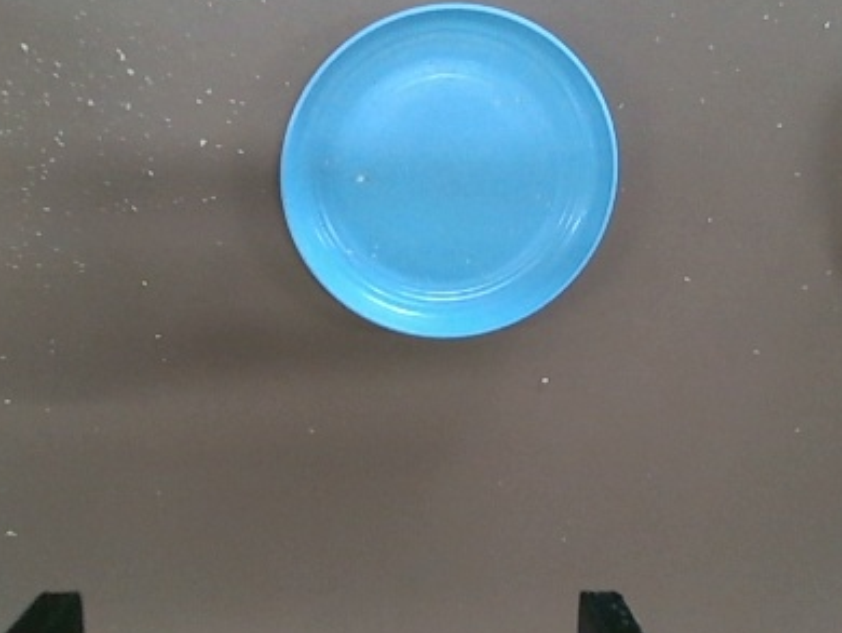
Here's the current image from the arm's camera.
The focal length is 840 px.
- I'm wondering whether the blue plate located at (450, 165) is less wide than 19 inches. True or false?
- true
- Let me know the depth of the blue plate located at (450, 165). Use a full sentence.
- The blue plate located at (450, 165) lies at roughly 507 millimetres from the camera.
